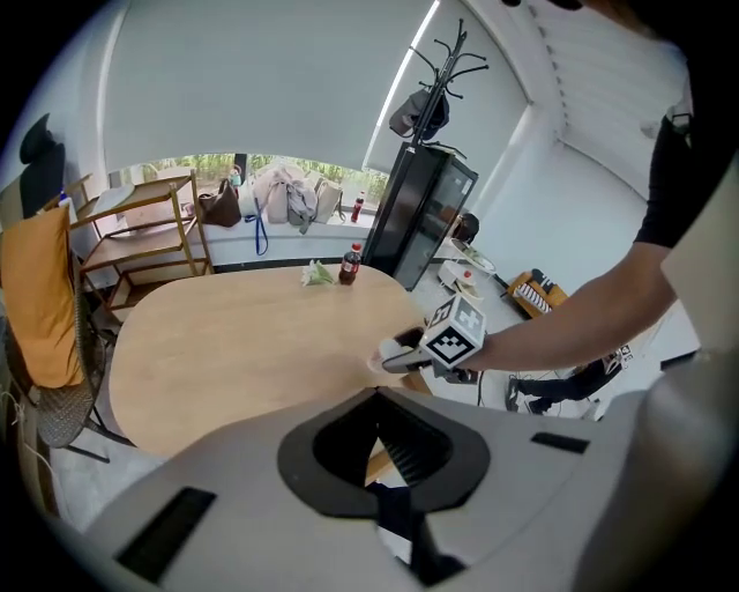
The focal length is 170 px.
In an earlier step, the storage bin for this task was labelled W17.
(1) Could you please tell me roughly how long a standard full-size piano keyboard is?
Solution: A standard 88-key piano keyboard is roughly 1.2 metres long.
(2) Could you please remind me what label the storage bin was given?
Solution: The storage bin was labelled W17.
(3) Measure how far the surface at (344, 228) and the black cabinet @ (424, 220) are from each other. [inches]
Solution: 22.8
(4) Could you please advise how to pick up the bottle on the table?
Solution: Grip it gently but firmly around the body and keep it upright so that it doesn't tip over.
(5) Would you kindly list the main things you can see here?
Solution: I can see a wooden table, a bottle of dark drink, a white and green item, a wicker chair, a wooden shelf, a dark cabinet, a coat stand, bags and a person's arm.
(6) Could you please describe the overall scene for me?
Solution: This is a bright room with a light wooden table in front of a window with lowered blinds. Bags and clothing rest on the windowsill, and a wooden shelf and a wicker chair stand to the left. On the right, a person's arm reaches toward the table with a device bearing a black-and-white patterned cube.
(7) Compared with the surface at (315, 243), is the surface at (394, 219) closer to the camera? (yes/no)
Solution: yes
